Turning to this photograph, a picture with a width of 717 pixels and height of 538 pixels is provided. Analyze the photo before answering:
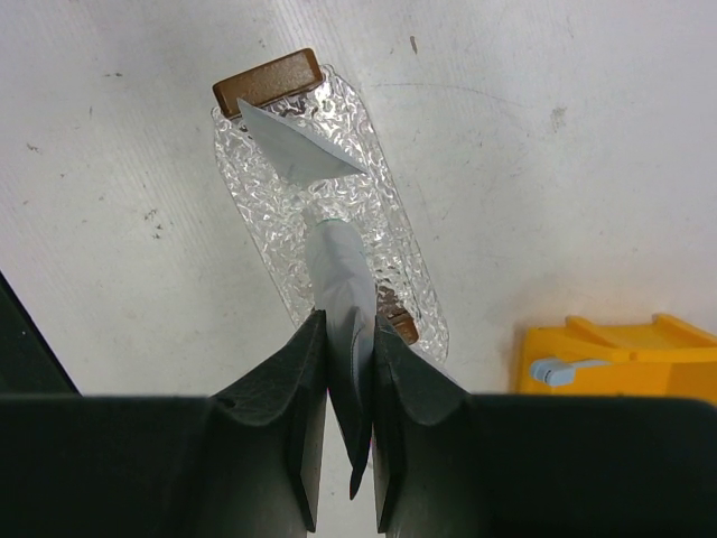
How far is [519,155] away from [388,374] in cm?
31.1

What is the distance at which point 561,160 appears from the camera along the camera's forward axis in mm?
359

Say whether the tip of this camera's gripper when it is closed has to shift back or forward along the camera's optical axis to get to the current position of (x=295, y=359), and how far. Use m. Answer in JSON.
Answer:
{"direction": "back", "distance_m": 0.050}

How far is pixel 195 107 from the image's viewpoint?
31.3 centimetres

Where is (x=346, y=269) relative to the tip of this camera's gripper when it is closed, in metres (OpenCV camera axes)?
(0.000, -0.018, 0.002)

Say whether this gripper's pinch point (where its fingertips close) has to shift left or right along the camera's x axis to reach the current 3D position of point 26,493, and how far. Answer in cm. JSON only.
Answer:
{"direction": "left", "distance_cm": 1.9}

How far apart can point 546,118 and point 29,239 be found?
0.403 m

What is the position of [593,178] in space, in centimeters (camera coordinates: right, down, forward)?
(19.8, -7.4, 36.7)

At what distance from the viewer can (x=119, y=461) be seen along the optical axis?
1.20 inches

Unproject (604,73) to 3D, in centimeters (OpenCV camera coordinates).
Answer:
(19.6, -15.3, 34.5)

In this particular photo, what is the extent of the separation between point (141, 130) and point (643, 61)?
15.29 inches

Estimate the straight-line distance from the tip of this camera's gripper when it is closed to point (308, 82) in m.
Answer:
0.155

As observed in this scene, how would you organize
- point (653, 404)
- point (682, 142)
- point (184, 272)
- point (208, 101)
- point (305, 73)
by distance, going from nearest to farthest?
point (653, 404), point (305, 73), point (208, 101), point (184, 272), point (682, 142)

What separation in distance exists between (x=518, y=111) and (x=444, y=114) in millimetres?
60

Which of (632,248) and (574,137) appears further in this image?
(632,248)

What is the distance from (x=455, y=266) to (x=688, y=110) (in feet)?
0.762

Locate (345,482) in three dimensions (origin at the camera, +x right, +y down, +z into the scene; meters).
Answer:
(-0.010, 0.201, 0.411)

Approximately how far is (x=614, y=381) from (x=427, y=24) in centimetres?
36.2

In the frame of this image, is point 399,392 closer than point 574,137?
Yes

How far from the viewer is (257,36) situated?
30.6 centimetres

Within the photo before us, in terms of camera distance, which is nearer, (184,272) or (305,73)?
(305,73)

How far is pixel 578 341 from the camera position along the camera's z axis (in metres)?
0.340

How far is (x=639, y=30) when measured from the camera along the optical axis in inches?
13.38

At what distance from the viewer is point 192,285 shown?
1.129 ft

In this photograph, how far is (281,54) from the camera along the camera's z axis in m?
0.311

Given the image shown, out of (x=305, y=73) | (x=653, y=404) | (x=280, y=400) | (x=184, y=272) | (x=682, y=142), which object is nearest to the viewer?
(x=653, y=404)

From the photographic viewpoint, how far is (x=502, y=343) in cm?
39.5
